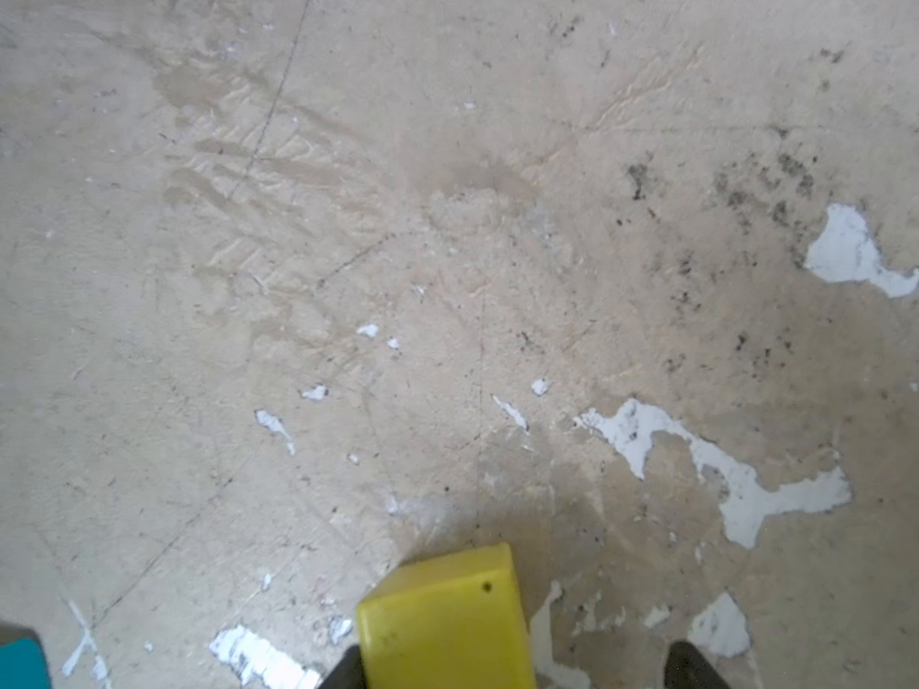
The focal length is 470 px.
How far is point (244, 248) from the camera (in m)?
0.123
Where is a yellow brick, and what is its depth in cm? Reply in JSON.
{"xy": [444, 640], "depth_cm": 8.5}
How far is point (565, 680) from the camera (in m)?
0.113
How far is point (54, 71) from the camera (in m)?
0.127
